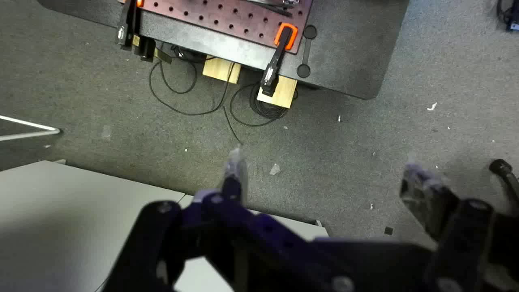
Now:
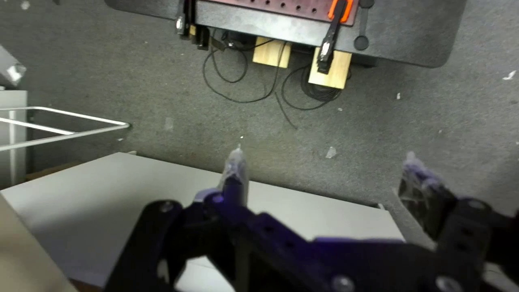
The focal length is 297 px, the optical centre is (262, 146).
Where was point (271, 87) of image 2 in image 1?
[219, 101]
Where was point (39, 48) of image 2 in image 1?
out of view
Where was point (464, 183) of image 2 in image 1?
[393, 201]
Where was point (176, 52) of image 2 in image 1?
[120, 57]
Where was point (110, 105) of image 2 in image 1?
[39, 107]
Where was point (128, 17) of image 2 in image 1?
[67, 14]
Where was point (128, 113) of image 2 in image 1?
[59, 118]
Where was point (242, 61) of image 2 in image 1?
[191, 72]
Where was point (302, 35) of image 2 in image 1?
[249, 57]
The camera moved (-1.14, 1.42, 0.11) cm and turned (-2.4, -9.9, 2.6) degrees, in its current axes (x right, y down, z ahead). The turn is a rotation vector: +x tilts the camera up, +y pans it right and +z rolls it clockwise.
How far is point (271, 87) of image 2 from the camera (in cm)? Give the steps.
Match in image 1: (219, 101)
Lens distortion: small
With the camera's turn undone = (219, 101) rotated by (2.4, 9.9, -2.6) degrees = (268, 90)
Disparity in x = 268 − 271 = -3 px, too small to triangulate
Estimated depth ≈ 151.7 cm
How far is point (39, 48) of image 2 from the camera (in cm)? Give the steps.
Match in image 1: out of view, so can't triangulate
Estimated depth ≈ 169.9 cm
